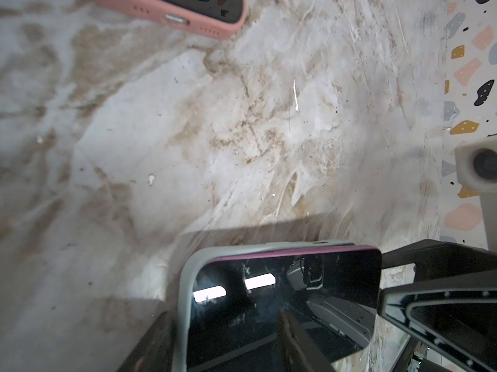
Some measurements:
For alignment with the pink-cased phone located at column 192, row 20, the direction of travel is left.
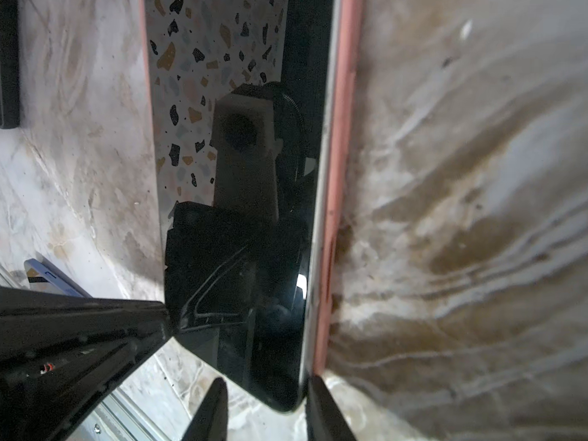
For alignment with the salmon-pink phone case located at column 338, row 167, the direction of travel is right.
